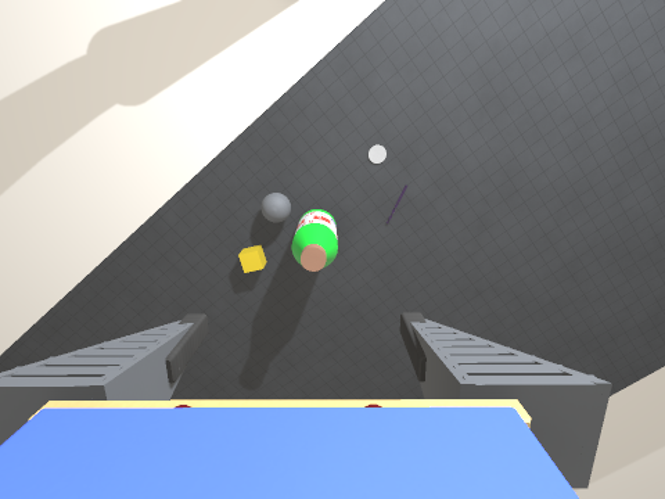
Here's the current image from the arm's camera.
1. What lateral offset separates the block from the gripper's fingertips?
Left by 10.9 cm.
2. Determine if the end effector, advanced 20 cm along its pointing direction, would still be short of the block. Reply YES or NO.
YES.
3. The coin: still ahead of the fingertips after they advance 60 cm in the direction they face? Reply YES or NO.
NO.
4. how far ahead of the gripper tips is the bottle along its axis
Approx. 30.2 cm.
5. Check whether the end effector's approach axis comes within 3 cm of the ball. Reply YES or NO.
NO.
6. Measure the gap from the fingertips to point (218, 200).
Approx. 44.8 cm.
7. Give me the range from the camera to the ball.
Approx. 48.6 cm.
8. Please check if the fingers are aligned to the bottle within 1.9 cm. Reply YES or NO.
NO.
